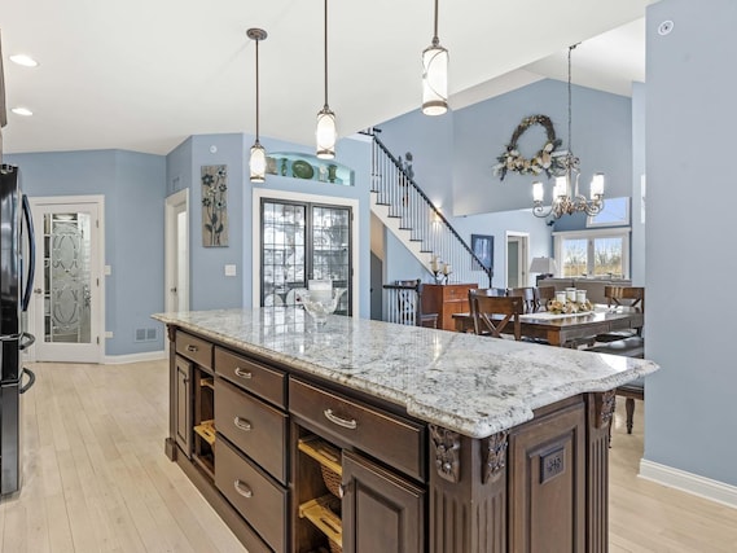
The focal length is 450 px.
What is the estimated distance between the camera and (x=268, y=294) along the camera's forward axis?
521 centimetres

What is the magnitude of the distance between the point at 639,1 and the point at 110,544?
3.84 m

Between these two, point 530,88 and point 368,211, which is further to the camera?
point 530,88

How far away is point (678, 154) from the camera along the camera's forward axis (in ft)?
8.00

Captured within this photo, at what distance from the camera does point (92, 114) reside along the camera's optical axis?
432 cm

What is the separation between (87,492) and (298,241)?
343 cm

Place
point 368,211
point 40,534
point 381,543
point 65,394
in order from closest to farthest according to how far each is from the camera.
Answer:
1. point 381,543
2. point 40,534
3. point 65,394
4. point 368,211

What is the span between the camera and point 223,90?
380 cm

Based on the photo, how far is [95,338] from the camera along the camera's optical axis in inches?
220

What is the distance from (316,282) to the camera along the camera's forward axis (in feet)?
7.42

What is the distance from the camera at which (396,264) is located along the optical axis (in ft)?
25.8

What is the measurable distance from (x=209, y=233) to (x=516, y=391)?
4.59 m

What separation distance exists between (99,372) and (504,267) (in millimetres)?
8610

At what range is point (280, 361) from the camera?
157cm

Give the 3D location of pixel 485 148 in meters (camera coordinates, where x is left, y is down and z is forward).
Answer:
(-2.30, -2.53, 8.96)

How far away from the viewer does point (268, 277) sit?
17.1 feet

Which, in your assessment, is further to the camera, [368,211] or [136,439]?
[368,211]

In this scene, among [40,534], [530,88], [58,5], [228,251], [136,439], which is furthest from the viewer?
[530,88]

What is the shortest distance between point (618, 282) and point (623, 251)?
3632 millimetres

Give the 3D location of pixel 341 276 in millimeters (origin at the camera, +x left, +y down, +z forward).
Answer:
(349, 1, 5766)

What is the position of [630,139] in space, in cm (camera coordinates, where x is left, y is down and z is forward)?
(-391, -205, 679)

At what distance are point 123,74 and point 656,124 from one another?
3663 mm

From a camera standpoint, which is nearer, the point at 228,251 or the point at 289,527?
the point at 289,527
